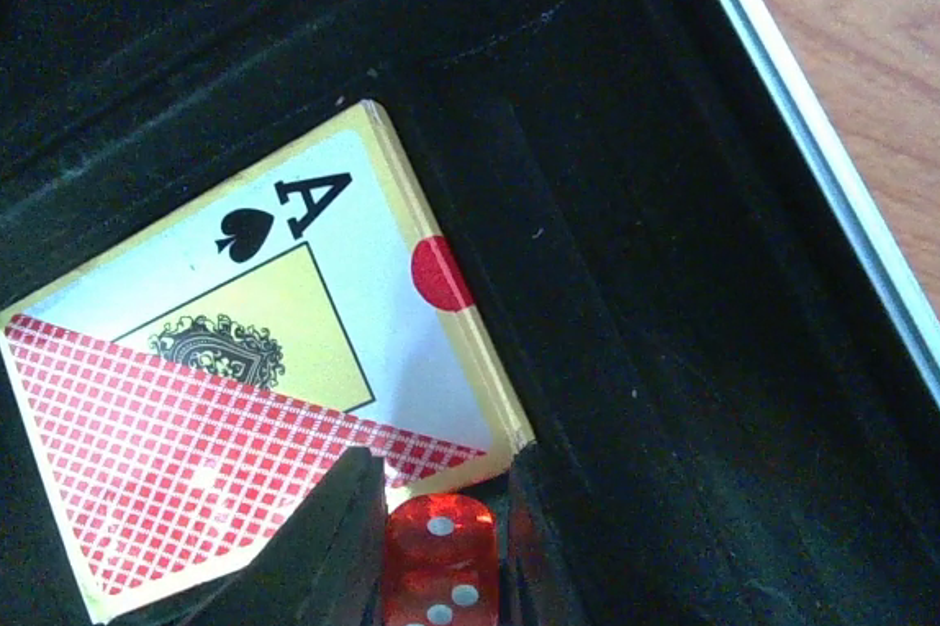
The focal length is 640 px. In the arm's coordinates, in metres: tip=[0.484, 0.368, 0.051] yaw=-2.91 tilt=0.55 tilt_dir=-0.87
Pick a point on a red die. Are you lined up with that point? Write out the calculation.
Red die: pixel (438, 566)
Spot straight below the gripper: (445, 477)
Offset right in the picture ~ 0.001 m
Offset up in the picture ~ -0.008 m
Picture right, in the arm's axes = (cos(yaw), sin(yaw)) = (cos(-2.91), sin(-2.91)) = (-0.973, -0.230)
Picture up, in the arm's axes = (-sin(yaw), cos(yaw)) = (0.230, -0.973)
Move = offset right * picture right + offset up * picture up = 0.001 * (-0.973, -0.230) + (-0.008) * (0.230, -0.973) = (-0.003, 0.008) m
New position = tip + move = (0.484, 0.368) + (-0.003, 0.008) = (0.481, 0.376) m
Length of the move = sqrt((-0.003)**2 + 0.008**2) = 0.009 m
Lined up (within 0.02 m)? 0.009 < 0.02, so yes
